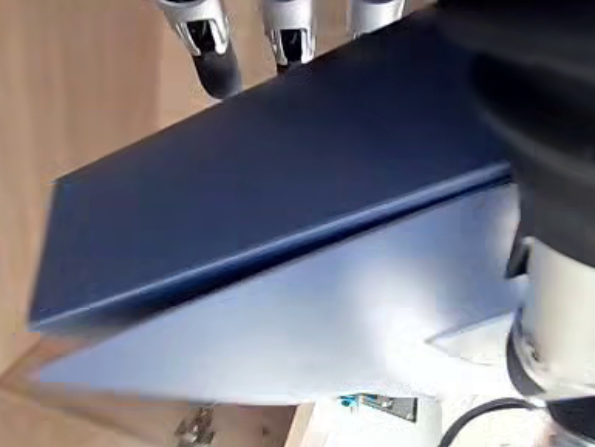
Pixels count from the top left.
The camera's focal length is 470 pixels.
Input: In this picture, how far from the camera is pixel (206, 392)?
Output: Close to 16.6 centimetres.
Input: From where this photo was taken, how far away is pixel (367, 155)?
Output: Roughly 9.2 centimetres.
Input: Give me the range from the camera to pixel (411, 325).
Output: Somewhere near 12.0 centimetres.
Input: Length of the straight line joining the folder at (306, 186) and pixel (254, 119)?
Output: About 2.9 centimetres, straight-line.
